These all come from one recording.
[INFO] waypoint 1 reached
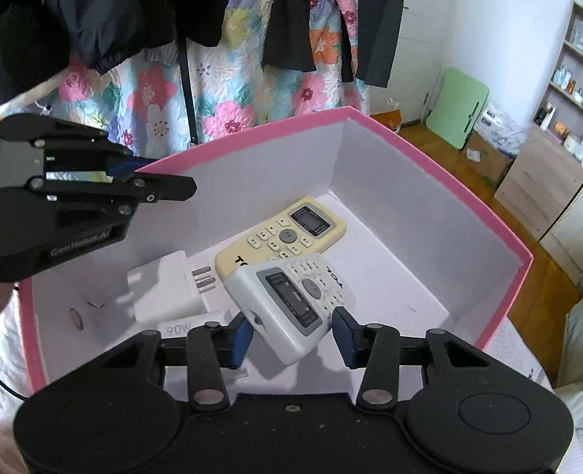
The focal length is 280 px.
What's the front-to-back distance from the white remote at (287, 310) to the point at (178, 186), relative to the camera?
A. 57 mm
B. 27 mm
A. 57 mm
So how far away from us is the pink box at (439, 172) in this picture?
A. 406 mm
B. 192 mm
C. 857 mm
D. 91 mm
B. 192 mm
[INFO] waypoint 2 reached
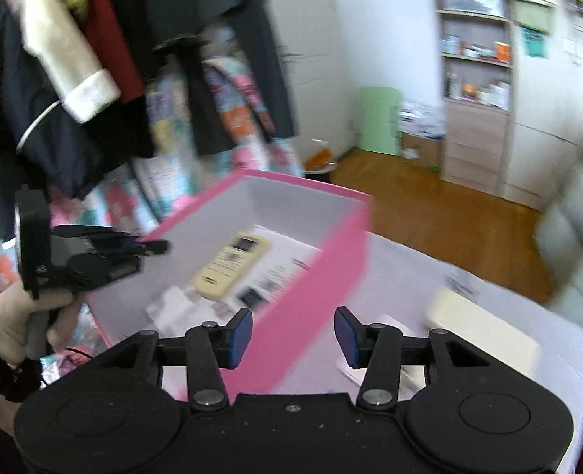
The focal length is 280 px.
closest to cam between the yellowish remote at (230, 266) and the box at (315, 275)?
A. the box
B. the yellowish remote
A. the box
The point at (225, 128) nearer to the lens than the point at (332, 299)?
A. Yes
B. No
B. No
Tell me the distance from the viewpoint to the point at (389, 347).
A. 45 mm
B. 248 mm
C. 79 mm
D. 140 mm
C. 79 mm
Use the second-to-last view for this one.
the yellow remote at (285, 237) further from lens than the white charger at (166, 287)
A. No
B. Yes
B. Yes
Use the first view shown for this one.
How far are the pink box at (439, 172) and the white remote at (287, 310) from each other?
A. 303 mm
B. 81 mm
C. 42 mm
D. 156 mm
D. 156 mm
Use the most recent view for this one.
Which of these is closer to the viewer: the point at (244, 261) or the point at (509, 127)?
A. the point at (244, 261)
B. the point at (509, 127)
A. the point at (244, 261)
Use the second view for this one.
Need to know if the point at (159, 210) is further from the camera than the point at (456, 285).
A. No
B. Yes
B. Yes
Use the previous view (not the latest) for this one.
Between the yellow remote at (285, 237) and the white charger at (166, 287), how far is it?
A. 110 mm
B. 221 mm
A. 110 mm
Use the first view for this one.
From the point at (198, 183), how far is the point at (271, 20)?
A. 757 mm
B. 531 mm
A. 757 mm
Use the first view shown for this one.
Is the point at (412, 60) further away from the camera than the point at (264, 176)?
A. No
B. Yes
B. Yes
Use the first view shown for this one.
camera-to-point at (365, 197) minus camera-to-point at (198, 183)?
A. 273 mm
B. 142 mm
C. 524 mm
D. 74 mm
D. 74 mm
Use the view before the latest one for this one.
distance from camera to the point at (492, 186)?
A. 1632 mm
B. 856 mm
A. 1632 mm
